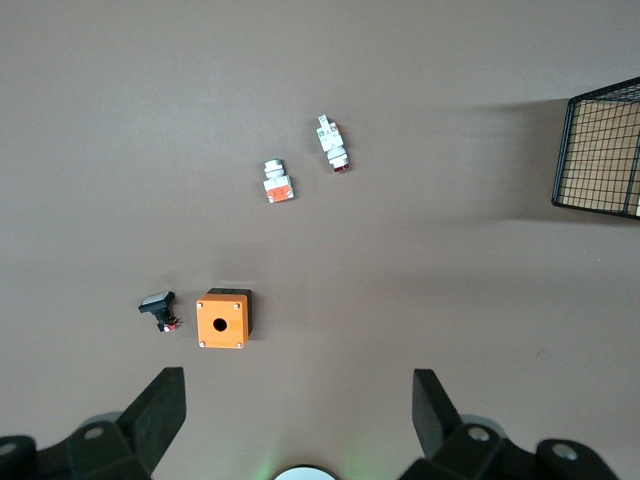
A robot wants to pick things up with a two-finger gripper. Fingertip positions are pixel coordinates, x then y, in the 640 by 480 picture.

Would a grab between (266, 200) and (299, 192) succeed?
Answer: Yes

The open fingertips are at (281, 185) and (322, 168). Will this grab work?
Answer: No

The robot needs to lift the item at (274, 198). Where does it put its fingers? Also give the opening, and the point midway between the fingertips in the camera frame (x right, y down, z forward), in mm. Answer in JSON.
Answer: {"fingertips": [[261, 185], [296, 175]], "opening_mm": 57, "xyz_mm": [-70, -99, 603]}

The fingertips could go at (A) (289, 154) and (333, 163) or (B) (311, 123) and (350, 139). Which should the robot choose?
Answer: B

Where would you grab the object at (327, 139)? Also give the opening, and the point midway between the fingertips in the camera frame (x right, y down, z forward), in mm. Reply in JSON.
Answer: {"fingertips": [[317, 150], [347, 138]], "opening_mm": 49, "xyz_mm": [14, -152, 587]}

